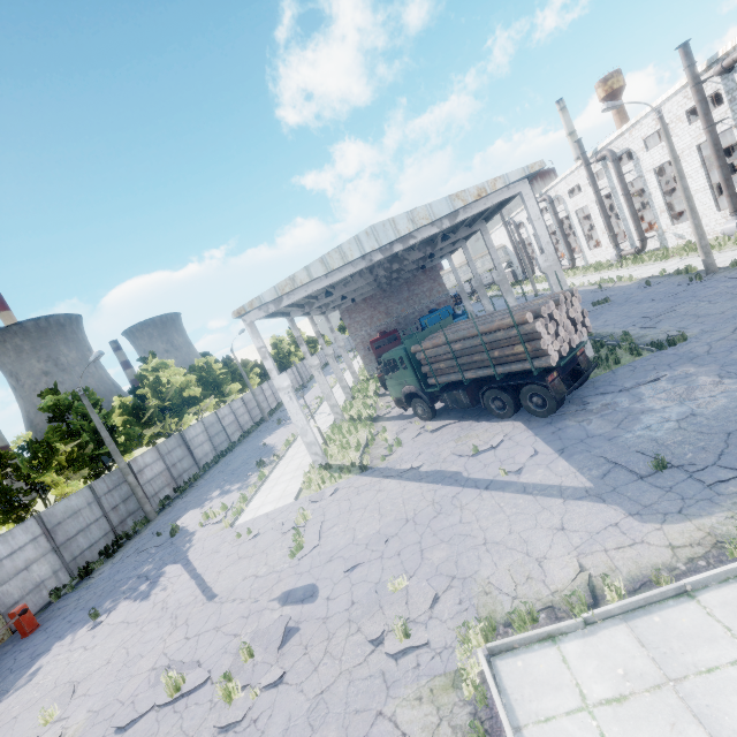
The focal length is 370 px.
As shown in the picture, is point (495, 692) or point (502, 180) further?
point (502, 180)

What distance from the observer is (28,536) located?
16.9m

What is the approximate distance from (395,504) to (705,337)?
1214cm

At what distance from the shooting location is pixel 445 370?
48.9 feet

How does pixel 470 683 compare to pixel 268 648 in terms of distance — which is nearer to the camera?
pixel 470 683

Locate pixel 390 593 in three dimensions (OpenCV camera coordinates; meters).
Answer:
(0.48, 4.78, 7.83)

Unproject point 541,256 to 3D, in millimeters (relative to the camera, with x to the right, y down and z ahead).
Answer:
(7279, -4716, 15477)

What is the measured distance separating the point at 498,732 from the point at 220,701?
542cm

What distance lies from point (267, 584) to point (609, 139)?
44.1m

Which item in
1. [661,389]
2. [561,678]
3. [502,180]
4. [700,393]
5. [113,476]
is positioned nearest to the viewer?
[561,678]

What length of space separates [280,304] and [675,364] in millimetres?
14823

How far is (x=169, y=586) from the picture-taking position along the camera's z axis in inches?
504

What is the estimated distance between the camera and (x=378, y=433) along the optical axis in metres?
18.6

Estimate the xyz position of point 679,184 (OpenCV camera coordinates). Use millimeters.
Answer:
(16206, -9556, 19172)

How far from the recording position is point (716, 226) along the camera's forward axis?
28.0m

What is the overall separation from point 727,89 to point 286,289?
101ft

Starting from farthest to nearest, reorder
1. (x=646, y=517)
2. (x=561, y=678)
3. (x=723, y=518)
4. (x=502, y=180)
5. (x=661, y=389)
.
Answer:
(x=502, y=180), (x=661, y=389), (x=646, y=517), (x=723, y=518), (x=561, y=678)

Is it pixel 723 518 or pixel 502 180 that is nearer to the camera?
pixel 723 518

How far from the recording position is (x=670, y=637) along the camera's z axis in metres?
4.86

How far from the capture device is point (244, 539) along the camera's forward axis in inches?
543

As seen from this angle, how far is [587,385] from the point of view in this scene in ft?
43.8

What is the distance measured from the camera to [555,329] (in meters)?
11.7

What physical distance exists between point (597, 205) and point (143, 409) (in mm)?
48936
